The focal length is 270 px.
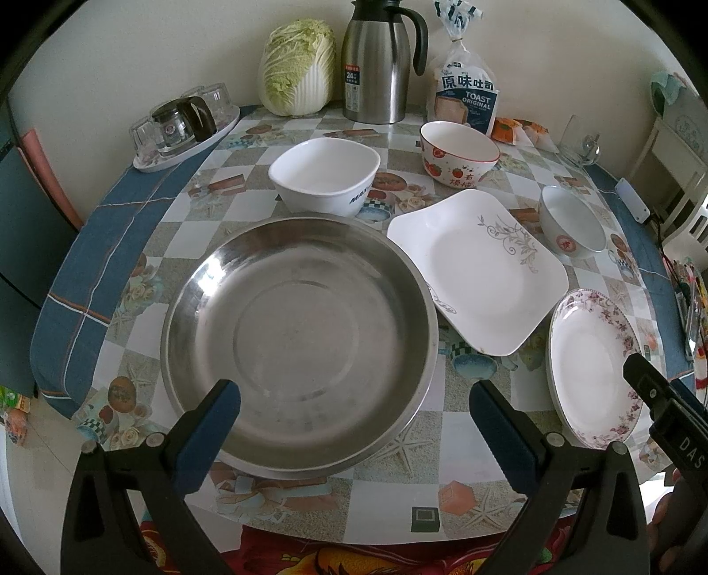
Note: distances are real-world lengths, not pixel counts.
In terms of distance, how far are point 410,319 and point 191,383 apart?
200 mm

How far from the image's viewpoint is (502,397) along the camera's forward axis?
8.4 centimetres

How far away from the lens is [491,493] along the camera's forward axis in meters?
0.164

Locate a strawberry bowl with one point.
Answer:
(458,152)

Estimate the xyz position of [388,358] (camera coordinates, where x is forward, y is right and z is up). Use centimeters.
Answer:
(22.6, 3.0, -4.6)

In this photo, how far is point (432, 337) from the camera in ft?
0.657

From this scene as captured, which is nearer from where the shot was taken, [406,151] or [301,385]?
[301,385]

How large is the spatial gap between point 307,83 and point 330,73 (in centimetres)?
5.5

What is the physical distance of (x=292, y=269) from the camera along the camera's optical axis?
270 mm

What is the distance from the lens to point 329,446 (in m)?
0.186

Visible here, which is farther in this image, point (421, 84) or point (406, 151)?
point (421, 84)

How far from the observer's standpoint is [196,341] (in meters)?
0.226

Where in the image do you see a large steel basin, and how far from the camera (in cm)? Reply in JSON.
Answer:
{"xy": [300, 336], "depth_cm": 23.6}

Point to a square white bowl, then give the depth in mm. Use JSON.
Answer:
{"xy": [325, 174], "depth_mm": 321}

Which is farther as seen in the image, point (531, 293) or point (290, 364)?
point (531, 293)

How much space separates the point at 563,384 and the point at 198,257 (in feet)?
1.385

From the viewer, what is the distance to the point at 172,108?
0.330 metres

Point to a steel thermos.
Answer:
(375, 62)

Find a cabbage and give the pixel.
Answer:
(297, 67)

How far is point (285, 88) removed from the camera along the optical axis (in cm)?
36.5

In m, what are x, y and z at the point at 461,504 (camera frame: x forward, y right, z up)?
(0.163, 0.089, -0.163)

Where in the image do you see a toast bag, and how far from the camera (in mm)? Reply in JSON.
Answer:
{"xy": [467, 97], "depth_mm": 353}

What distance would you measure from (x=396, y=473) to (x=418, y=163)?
15.55 inches
